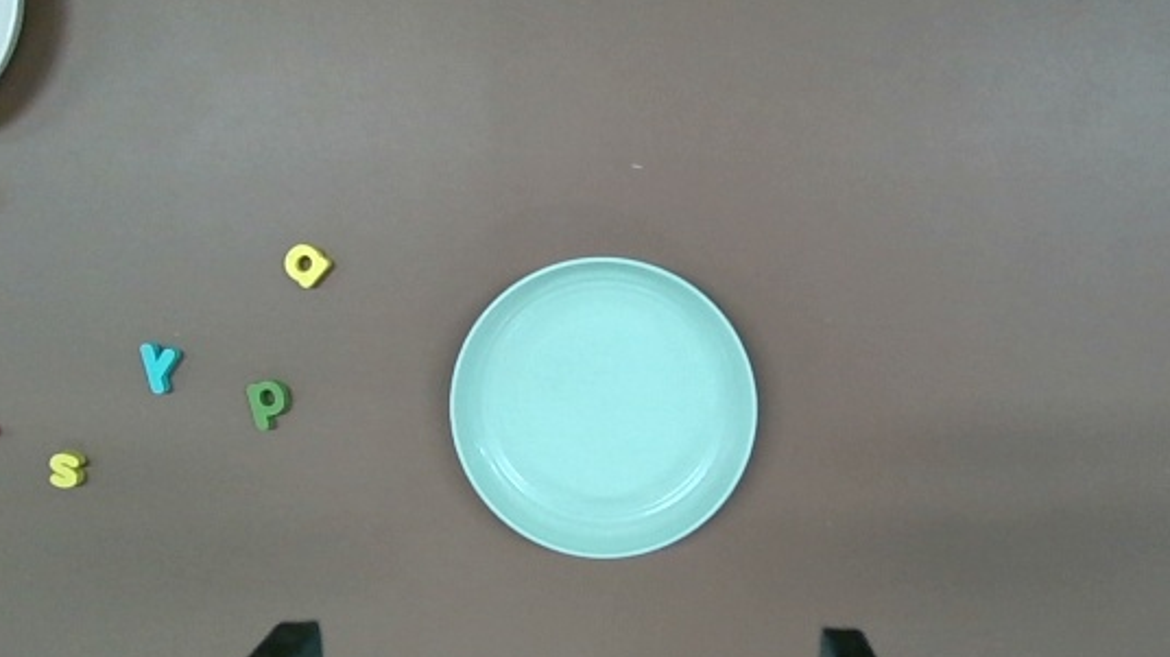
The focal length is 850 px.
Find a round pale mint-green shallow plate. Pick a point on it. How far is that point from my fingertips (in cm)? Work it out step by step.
Where the fingertips would meet: at (578, 647), depth ≈ 16.4 cm
Round pale mint-green shallow plate: at (601, 396), depth ≈ 56.6 cm
Forward = object depth - fingertip depth = 56.6 - 16.4 = 40.2 cm
Right of the fingertips ≈ -1.1 cm
Down from the fingertips ≈ -2.2 cm
Distance = √(forward² + right² + down²) = √(40.2² + (-1.1)² + (-2.2)²) = 40.3 cm
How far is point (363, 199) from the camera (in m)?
0.556
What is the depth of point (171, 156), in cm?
55.5
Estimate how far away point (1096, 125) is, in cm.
54.0
